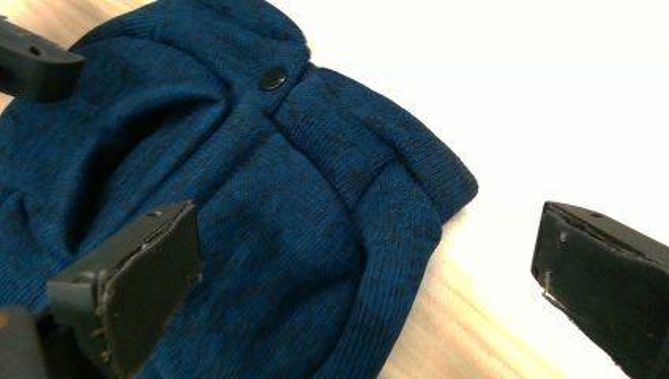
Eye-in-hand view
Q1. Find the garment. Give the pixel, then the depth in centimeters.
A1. (261, 196), 12.0 cm

